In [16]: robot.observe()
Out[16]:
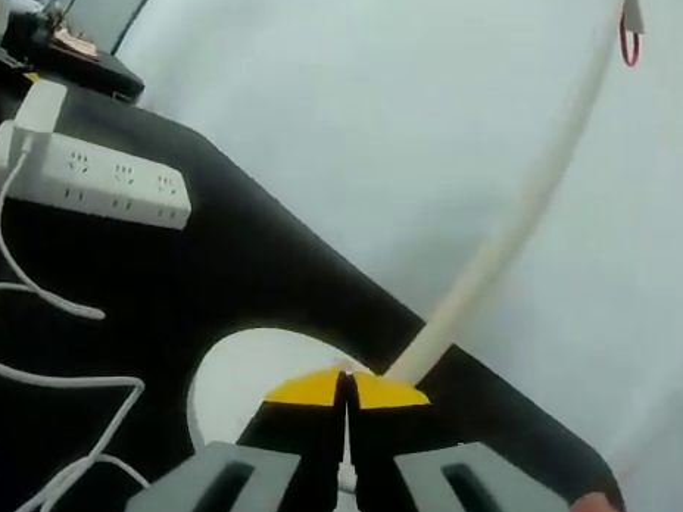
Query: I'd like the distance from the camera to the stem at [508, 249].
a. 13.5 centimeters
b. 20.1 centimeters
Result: a
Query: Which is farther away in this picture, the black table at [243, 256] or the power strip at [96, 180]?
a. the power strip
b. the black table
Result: b
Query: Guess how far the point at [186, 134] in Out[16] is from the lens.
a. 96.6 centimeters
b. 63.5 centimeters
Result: b
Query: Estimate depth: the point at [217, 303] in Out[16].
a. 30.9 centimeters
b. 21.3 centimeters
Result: b
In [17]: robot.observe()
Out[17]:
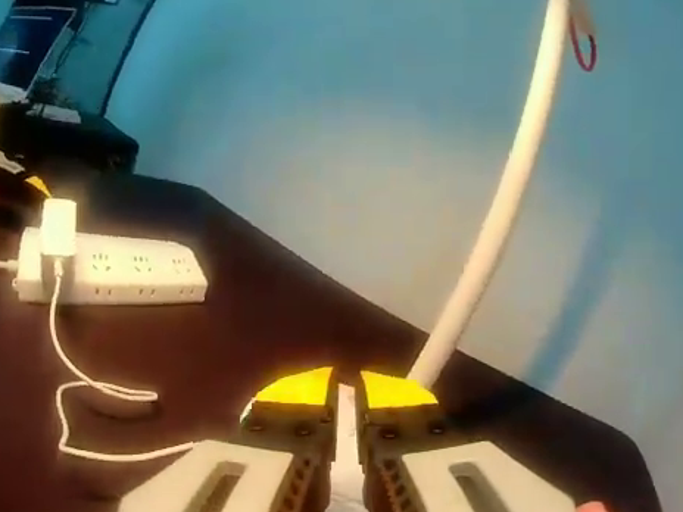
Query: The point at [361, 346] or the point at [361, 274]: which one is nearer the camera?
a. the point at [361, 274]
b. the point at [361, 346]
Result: b
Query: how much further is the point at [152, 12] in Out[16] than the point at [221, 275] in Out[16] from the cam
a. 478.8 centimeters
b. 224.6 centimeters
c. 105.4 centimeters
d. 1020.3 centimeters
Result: c
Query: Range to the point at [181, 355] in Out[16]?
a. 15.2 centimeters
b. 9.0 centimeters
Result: a
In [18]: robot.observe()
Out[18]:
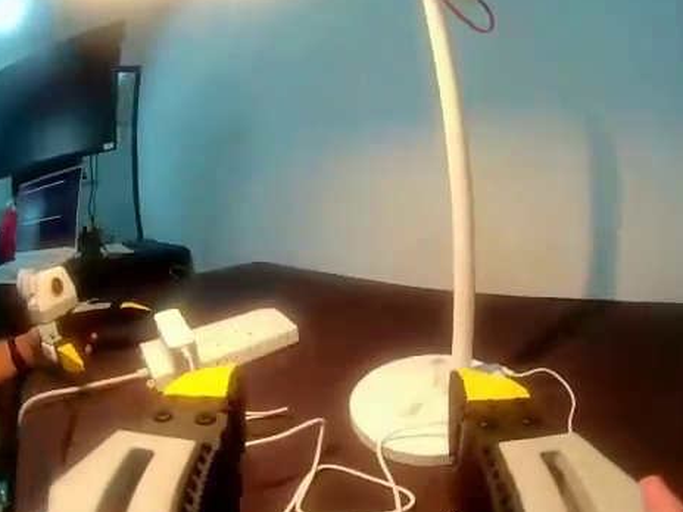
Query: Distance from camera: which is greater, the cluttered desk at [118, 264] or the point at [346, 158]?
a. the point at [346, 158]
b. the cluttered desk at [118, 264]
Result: b
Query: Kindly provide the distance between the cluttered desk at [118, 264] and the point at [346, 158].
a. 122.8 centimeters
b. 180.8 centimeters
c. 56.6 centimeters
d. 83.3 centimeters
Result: a
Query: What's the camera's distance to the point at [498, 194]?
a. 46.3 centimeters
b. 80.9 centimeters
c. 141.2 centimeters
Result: a
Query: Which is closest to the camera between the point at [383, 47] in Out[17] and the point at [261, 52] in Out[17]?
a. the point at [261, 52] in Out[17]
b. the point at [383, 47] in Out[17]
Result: b
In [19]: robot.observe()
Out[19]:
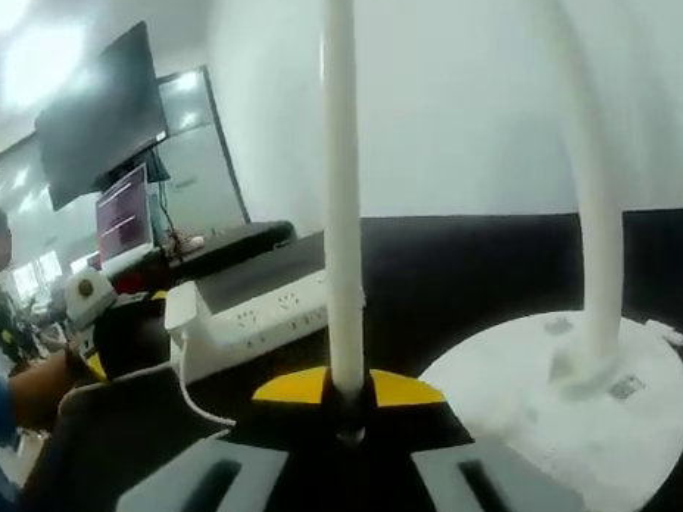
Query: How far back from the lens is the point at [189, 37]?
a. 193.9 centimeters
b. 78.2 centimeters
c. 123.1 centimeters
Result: a
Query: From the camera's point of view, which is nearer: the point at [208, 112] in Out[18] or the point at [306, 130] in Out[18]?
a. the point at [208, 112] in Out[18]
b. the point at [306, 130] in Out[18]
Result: b
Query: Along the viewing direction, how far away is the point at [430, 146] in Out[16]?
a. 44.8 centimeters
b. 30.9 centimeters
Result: a
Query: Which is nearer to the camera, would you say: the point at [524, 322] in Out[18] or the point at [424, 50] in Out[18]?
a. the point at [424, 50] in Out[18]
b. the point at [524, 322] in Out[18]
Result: b
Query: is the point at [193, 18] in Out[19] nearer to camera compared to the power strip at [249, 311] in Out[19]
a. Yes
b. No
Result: b
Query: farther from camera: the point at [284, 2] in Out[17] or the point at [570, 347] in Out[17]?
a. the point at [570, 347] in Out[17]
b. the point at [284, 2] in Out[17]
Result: b
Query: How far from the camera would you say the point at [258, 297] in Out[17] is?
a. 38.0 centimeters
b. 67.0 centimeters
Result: a
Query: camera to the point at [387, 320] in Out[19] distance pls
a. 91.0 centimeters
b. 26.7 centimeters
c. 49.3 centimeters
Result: b
